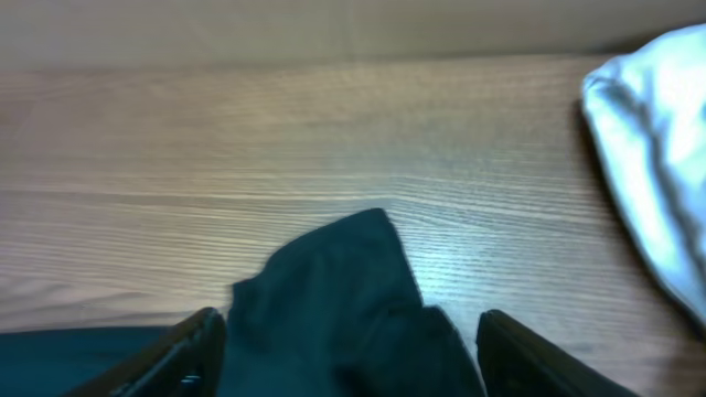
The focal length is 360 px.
sensor-to-spot at <318, 31> distance: 33.8cm.
sensor-to-spot at <384, 320> distance: 27.8cm.
sensor-to-spot at <151, 256> distance: 33.2cm.
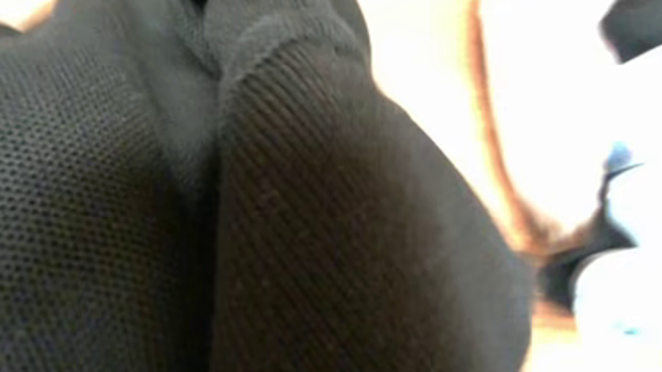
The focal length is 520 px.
sensor-to-spot at <623, 244> distance: 32.2cm.
sensor-to-spot at <442, 22> distance: 41.0cm.
sensor-to-spot at <572, 233> distance: 35.3cm.
